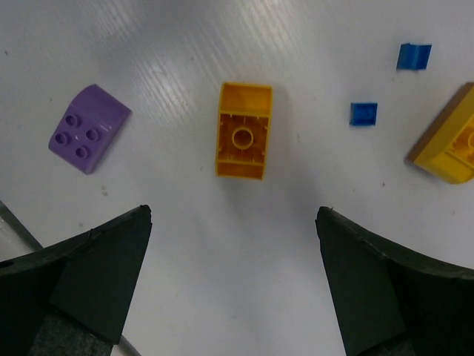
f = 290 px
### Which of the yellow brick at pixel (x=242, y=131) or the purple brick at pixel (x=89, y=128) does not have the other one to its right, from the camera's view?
The yellow brick

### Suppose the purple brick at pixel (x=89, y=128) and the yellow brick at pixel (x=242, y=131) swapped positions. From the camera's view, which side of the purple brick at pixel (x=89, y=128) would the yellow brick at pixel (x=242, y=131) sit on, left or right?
Left

